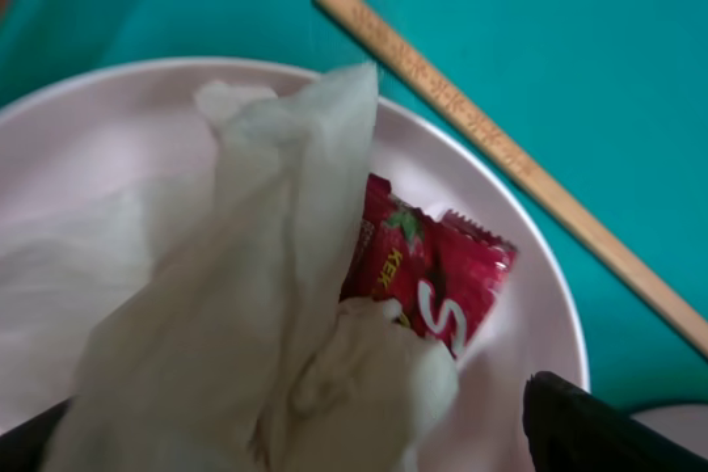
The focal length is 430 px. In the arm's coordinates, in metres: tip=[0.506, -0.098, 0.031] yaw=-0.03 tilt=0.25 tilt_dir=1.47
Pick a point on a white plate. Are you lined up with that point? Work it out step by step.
White plate: at (100, 131)
Going straight down, the gripper lands at: (337, 388)
Offset right in the image ≈ -0.054 m
Offset up in the image ≈ 0.056 m
Image right, in the arm's axes = (cos(yaw), sin(yaw)) = (cos(-0.03), sin(-0.03)) = (1.000, -0.030)
Image up, in the arm's axes = (-sin(yaw), cos(yaw)) = (0.030, 1.000)
Move = offset right × image right + offset up × image up = -0.054 × (1.000, -0.030) + 0.056 × (0.030, 1.000) = (-0.052, 0.058) m
Target = tip + move = (0.506, -0.098) + (-0.052, 0.058) = (0.454, -0.040) m
Length of the move = √((-0.052)² + 0.058²) = 0.078 m
Lined up (within 0.02 m)? 0.078 ≥ 0.02, so no
